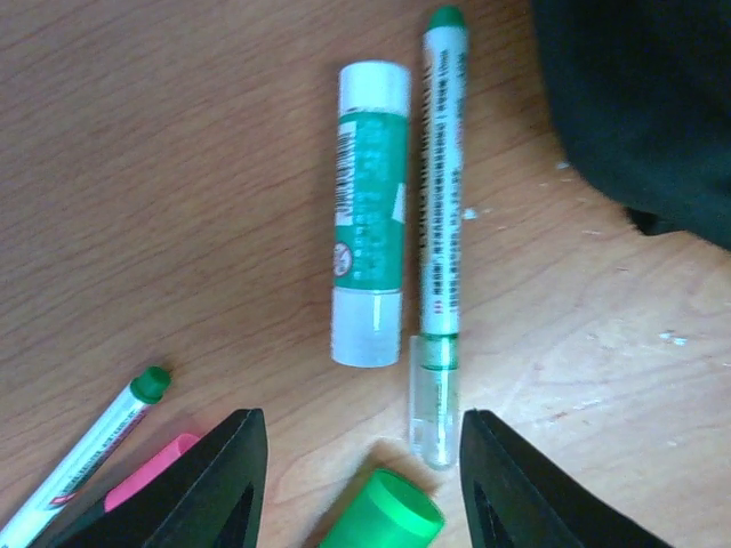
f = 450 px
- What is the true 3D distance from the glue stick at column 369, row 246 to the spot at column 601, row 196 in inches? Just the number.
= 2.9
- What distance is the glue stick at column 369, row 246 from the camera at in inches? Just the number.
= 4.8
- Give me the range from the camera to the green cylindrical cap at column 384, row 514. Use inches. Just the number.
= 5.1
- Estimate how far from the lens the green-capped marker at column 440, row 230 is. Use inches. Just the number.
= 5.0
- Checking: how far is the spot at column 601, row 196 from my camera right now in inches? Just the number.
= 5.3
- Find the distance between the spot at column 667, row 530 and the camera. Use inches. Just the number.
= 5.6
- What depth does the camera see the spot at column 603, row 226 at in inches? Just the number.
= 5.3
